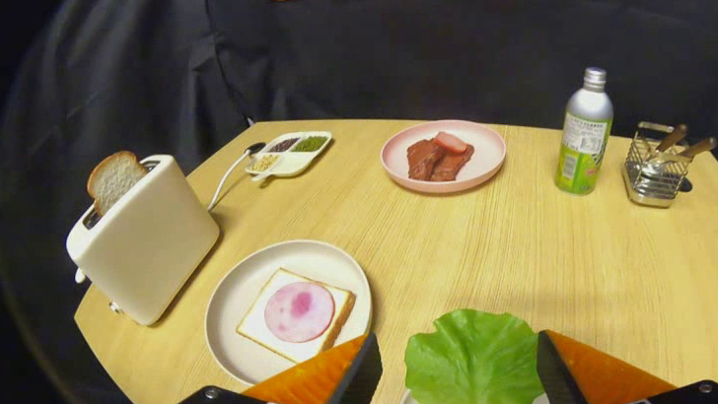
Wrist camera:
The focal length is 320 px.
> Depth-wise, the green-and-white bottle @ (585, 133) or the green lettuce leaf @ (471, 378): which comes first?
the green lettuce leaf
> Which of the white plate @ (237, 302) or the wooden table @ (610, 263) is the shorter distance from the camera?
the wooden table
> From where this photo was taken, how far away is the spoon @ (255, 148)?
roughly 29.3 inches
